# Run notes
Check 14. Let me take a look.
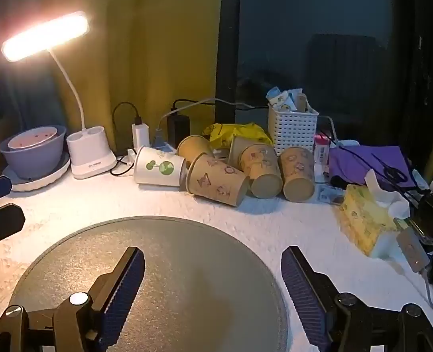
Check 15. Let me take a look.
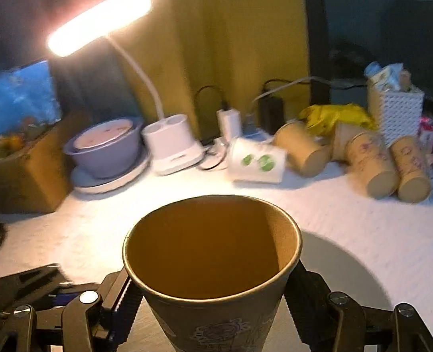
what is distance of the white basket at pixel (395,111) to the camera 14 inches
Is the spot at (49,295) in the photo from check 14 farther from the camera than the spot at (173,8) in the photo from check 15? no
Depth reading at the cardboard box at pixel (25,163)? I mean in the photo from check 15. 13 inches
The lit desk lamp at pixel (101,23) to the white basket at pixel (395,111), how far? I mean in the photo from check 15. 20 inches
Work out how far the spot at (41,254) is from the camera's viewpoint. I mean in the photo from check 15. 12 inches
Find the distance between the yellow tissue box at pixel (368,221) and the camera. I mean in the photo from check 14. 11 inches
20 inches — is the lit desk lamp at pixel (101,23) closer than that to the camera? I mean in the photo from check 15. yes
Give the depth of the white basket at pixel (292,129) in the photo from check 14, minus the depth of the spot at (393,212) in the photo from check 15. 9 inches
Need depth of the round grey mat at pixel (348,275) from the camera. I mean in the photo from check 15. 9 inches
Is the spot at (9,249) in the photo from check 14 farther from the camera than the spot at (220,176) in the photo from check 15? no
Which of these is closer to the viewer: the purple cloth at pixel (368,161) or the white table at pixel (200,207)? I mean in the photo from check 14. the white table
